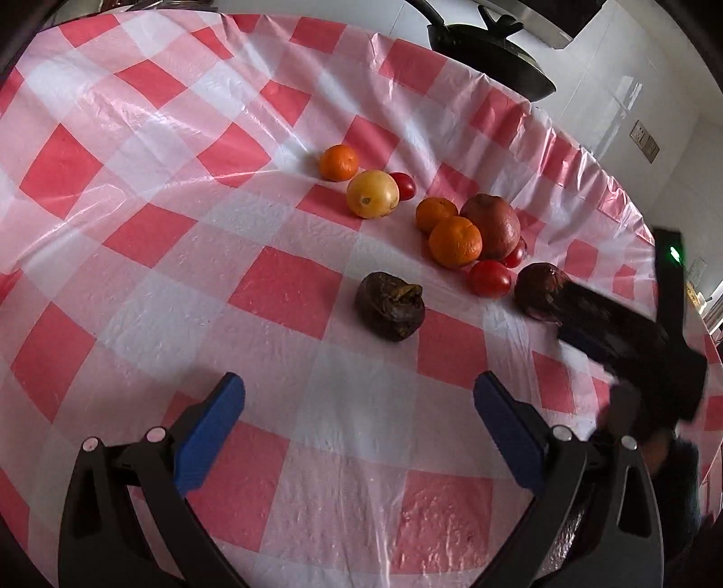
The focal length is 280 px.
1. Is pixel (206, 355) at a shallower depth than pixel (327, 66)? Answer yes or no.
Yes.
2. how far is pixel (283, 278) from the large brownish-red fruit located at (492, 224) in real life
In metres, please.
About 0.181 meters.
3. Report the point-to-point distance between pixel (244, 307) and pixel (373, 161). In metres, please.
About 0.224 meters.
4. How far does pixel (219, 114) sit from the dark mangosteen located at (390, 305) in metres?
About 0.215 meters.
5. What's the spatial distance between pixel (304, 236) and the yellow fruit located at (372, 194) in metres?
About 0.066 meters.
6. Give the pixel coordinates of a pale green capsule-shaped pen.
I can't find the pale green capsule-shaped pen in this picture.
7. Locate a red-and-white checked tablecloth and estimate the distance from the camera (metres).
(280, 289), 0.158 meters
